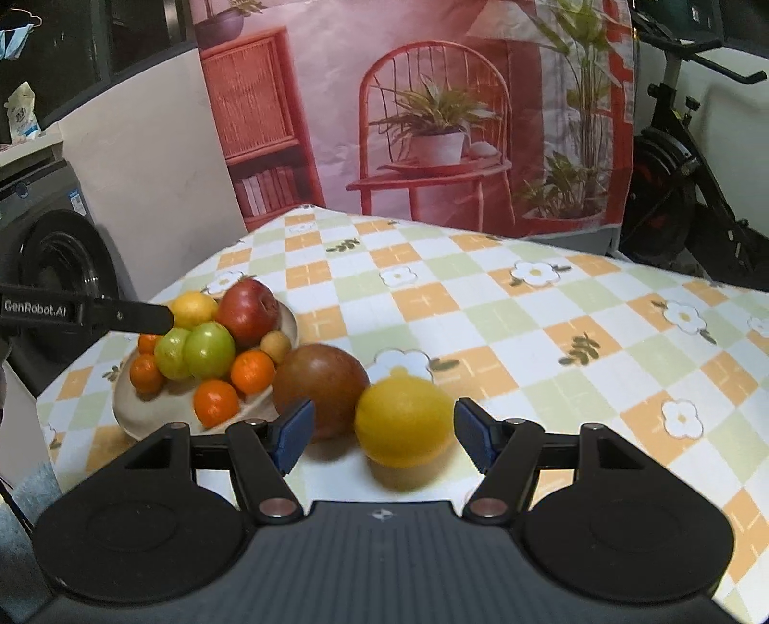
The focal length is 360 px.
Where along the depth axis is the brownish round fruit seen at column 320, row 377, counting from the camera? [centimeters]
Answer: ~21cm
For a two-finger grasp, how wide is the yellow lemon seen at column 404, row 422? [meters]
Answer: ~0.06m
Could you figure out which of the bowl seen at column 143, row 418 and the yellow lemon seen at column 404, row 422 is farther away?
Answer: the bowl
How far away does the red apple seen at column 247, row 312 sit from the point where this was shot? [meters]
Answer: ~0.29m
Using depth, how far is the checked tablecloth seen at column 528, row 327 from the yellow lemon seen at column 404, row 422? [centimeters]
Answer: ~17cm
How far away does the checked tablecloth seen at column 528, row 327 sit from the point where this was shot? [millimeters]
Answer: ~301mm
